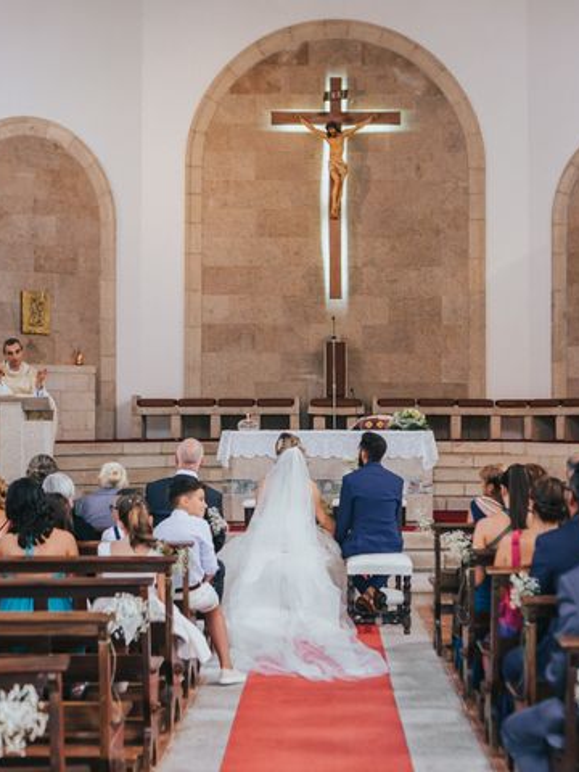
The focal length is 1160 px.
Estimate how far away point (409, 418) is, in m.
10.867
